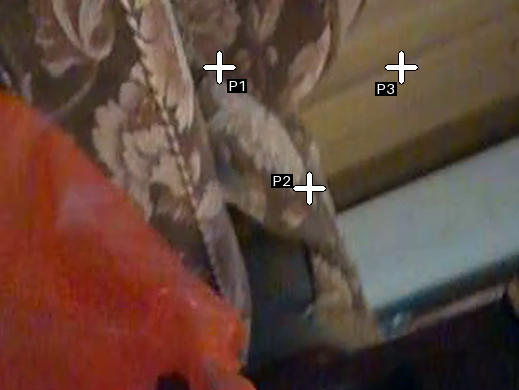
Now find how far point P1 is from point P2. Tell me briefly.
0.34 metres
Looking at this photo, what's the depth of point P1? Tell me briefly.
Approximately 1.46 metres.
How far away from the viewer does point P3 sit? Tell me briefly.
Roughly 3.05 metres from the viewpoint.
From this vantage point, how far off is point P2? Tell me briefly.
1.44 metres from the camera.
